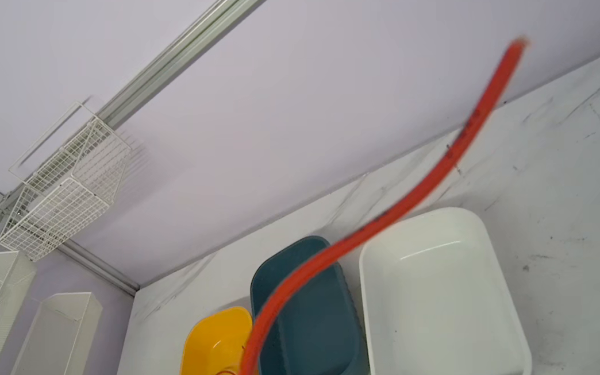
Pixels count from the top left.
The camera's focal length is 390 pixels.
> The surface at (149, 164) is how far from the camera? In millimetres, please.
About 768 mm.
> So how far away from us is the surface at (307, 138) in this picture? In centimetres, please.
That's 75.9 cm.
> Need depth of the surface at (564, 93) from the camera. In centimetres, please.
Roughly 66.8 cm.
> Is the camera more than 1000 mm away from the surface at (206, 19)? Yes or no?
no
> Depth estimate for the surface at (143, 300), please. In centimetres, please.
95.8 cm or so.
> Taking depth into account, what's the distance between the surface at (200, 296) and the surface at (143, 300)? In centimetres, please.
roughly 23.0 cm
